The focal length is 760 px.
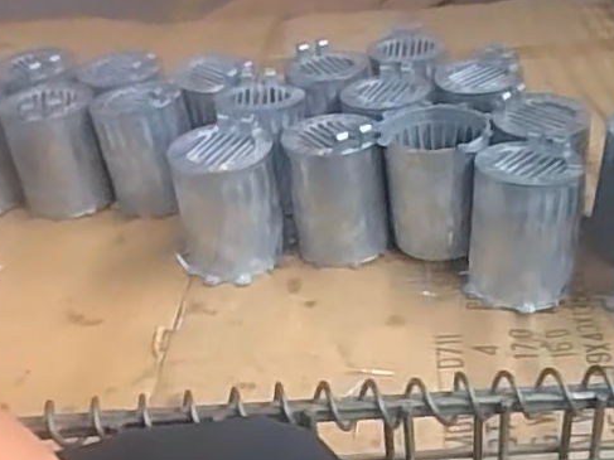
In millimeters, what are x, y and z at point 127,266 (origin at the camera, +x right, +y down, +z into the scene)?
(-163, 34, 728)

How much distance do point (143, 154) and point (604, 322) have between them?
0.455 meters

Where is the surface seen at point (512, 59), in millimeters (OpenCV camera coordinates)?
(201, -167, 722)

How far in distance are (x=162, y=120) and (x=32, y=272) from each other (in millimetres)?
185

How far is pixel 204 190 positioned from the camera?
636 millimetres

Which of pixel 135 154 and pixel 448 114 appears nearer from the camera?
pixel 448 114

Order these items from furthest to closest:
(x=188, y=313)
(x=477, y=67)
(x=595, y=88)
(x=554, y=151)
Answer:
(x=595, y=88)
(x=477, y=67)
(x=188, y=313)
(x=554, y=151)

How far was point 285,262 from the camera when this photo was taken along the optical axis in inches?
27.61

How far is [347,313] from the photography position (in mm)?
627

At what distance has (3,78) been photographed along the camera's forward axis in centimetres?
86.7

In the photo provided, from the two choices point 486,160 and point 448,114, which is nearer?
point 486,160

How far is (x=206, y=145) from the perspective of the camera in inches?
26.00

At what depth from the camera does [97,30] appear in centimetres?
129.5

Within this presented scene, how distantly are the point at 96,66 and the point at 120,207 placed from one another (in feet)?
0.548

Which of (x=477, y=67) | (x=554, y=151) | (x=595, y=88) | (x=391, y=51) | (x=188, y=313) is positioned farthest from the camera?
(x=595, y=88)

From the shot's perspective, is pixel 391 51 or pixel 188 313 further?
pixel 391 51

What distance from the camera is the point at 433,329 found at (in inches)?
23.20

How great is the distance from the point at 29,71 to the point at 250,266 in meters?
0.340

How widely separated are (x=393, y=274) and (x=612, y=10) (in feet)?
2.215

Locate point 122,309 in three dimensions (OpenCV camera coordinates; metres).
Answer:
(-0.154, 0.067, 0.671)

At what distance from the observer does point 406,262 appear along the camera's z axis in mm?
668

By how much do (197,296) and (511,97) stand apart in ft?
1.075

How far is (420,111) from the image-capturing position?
2.189 ft
